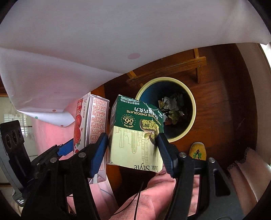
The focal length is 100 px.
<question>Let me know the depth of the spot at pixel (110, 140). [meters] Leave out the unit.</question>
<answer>0.109</answer>
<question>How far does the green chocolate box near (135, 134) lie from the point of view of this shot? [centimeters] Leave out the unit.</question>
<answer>11.5</answer>
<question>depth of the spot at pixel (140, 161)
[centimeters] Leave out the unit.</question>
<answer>10.2</answer>
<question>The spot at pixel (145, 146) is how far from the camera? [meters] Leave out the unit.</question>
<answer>0.111</answer>
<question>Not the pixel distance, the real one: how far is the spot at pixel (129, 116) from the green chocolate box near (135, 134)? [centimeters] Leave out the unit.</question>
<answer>2.2</answer>
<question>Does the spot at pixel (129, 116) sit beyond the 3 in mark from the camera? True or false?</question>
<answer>true</answer>
